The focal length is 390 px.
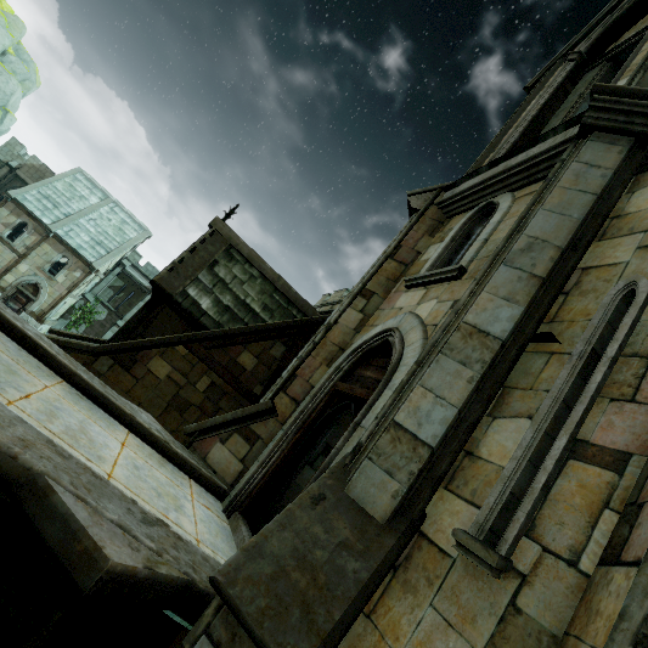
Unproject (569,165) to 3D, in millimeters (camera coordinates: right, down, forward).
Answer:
(3258, -2120, 5328)

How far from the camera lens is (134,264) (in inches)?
1429

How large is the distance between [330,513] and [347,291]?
73.5 ft

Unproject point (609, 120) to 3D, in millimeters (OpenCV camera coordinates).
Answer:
(3758, -2696, 5287)

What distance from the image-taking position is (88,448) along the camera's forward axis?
4.49 metres

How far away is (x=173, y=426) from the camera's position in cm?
1061

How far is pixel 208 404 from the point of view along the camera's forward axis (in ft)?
36.0

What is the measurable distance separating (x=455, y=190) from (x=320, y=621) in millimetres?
8160

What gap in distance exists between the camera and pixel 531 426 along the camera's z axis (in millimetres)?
3829

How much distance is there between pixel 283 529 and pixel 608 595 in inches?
88.7

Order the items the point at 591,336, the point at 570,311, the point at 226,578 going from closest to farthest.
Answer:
1. the point at 226,578
2. the point at 591,336
3. the point at 570,311

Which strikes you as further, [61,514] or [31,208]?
[31,208]

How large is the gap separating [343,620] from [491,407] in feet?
8.45

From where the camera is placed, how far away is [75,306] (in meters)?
33.9

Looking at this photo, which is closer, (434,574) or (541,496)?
(541,496)

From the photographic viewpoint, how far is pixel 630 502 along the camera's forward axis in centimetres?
285

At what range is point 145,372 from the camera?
1035 cm

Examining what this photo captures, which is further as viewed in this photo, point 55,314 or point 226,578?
point 55,314

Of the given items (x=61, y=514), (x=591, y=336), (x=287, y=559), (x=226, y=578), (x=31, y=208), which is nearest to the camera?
(x=61, y=514)

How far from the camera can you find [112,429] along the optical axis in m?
5.70

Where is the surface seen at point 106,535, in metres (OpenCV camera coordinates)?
(-1.61, 1.56, 2.84)

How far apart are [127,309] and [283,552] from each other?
3799 centimetres

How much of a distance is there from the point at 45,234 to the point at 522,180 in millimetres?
35033
